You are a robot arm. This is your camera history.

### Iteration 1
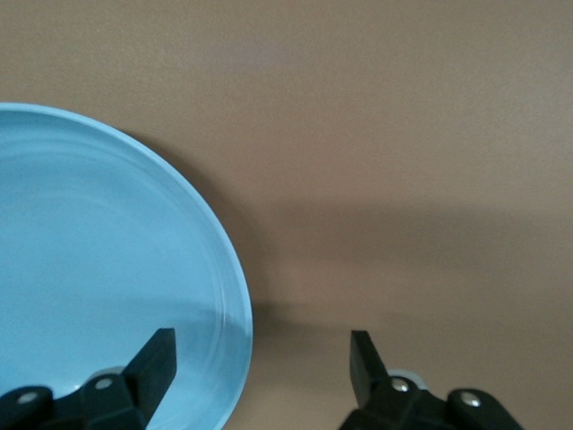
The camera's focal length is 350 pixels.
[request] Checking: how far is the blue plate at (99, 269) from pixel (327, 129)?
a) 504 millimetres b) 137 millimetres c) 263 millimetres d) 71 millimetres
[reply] b) 137 millimetres
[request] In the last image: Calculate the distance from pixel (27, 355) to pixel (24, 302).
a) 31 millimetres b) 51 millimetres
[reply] a) 31 millimetres

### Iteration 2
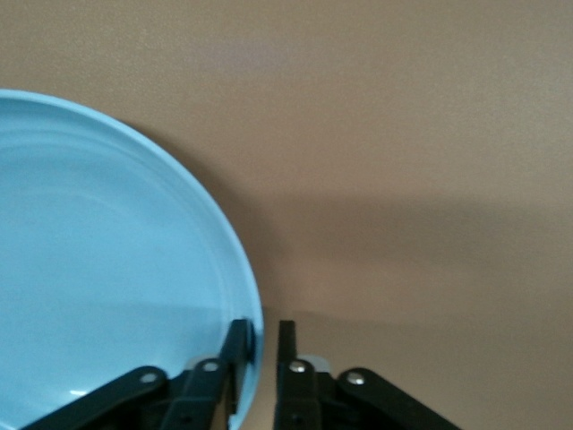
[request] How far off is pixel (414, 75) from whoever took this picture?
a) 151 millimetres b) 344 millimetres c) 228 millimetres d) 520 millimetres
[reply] a) 151 millimetres
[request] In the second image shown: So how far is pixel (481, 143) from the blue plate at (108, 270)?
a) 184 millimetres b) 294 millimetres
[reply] a) 184 millimetres
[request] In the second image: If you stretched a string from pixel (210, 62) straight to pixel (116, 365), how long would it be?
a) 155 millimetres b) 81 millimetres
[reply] a) 155 millimetres
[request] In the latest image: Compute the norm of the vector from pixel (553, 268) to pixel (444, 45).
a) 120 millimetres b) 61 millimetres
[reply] a) 120 millimetres
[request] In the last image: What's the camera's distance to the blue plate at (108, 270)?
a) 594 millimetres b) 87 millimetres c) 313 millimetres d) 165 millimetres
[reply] d) 165 millimetres
